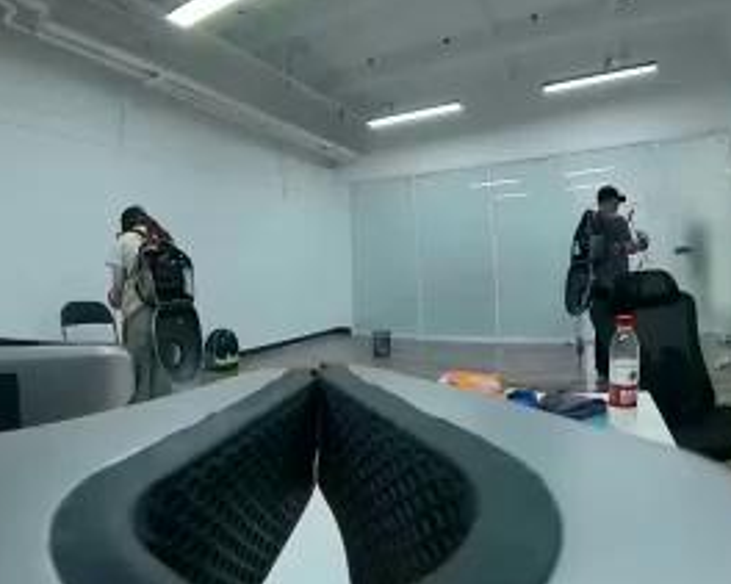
Tell me if the spot at pixel (81, 9) is beyond 6 meters from the camera.

no

Tell me which of the spot at pixel (23, 95) and the spot at pixel (510, 175) is more distant from the lens.

spot at pixel (510, 175)

How far away from the viewer does the spot at pixel (353, 89) sit (m)?

5.47

What depth would a depth sensor at the camera report for the spot at pixel (1, 272) (m)?

2.63

Would you say the spot at pixel (557, 142) or the spot at pixel (239, 98) is farther from the camera?

spot at pixel (557, 142)

